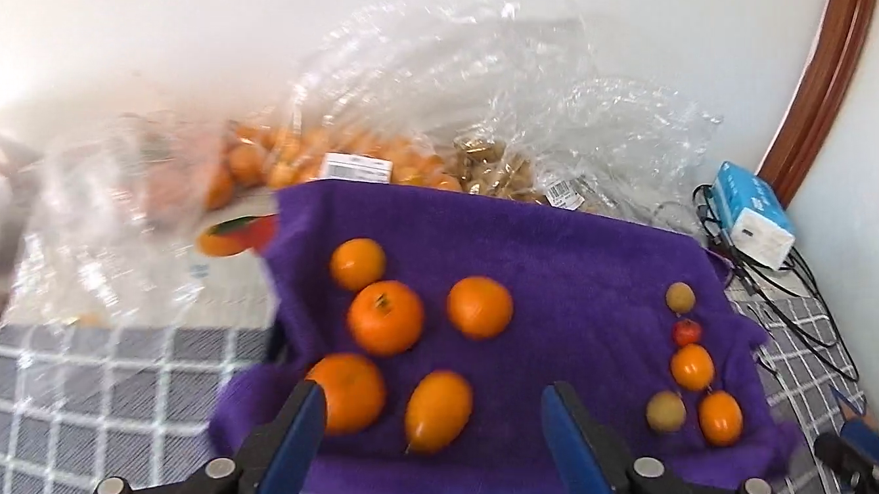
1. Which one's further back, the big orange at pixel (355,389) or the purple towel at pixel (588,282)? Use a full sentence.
Measured from the camera, the farther of the big orange at pixel (355,389) and the purple towel at pixel (588,282) is the purple towel.
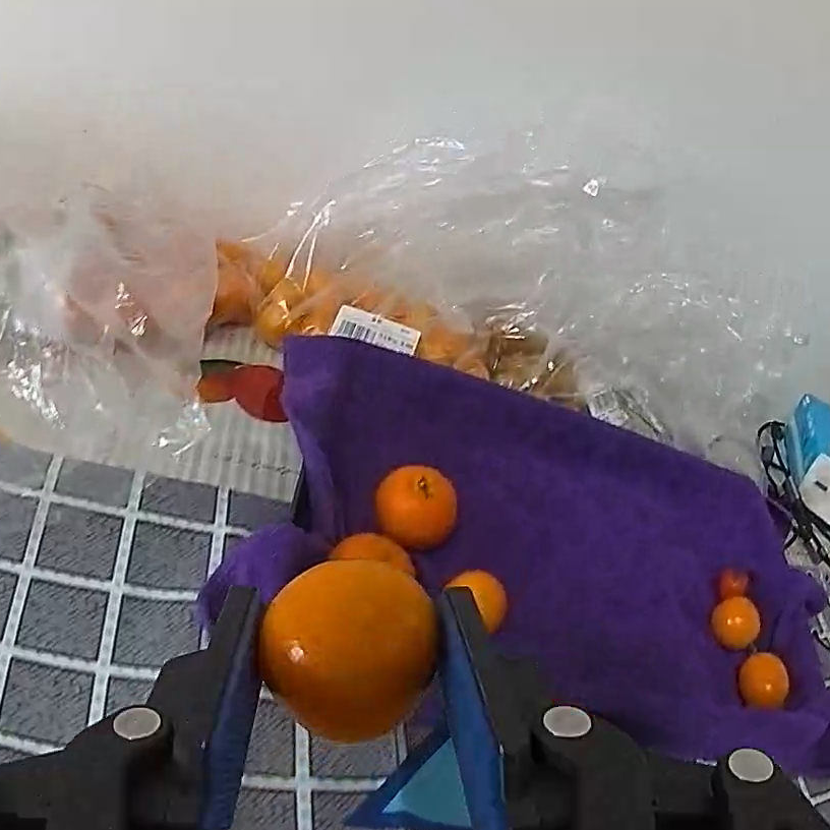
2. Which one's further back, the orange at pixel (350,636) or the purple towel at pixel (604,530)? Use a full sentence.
Measured from the camera, the farther of the orange at pixel (350,636) and the purple towel at pixel (604,530) is the purple towel.
